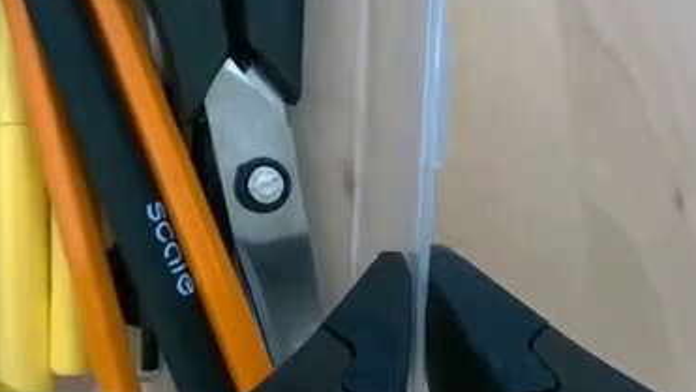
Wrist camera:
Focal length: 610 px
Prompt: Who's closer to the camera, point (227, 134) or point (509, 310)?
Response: Point (509, 310).

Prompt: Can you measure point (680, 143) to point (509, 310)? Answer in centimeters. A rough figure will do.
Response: 7 cm.

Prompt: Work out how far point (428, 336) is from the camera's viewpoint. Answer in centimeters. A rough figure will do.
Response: 9 cm.

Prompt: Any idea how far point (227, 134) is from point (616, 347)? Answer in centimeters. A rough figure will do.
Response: 9 cm.

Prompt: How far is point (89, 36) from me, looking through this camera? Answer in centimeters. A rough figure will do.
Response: 10 cm.

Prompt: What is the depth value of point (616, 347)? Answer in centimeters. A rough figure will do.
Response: 12 cm.

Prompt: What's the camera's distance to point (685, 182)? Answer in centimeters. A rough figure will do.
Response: 12 cm.

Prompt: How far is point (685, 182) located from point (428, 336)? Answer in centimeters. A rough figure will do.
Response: 7 cm.

